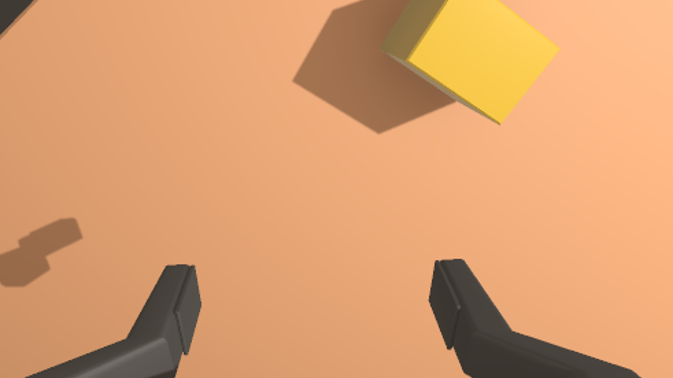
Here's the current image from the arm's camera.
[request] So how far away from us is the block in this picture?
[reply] Seen from the camera, the block lies at a depth of 20.1 centimetres.
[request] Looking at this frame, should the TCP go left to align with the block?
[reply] No
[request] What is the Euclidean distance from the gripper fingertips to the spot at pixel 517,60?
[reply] The distance from the fingertips to the spot at pixel 517,60 is 16.0 centimetres.
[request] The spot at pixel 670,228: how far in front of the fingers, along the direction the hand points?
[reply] The forward distance from the fingertips along the gripper's pointing direction to the spot at pixel 670,228 is 17.9 centimetres.
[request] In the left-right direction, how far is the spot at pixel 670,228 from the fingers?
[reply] The left/right gap between the gripper fingers and the spot at pixel 670,228 measures 26.5 centimetres right.
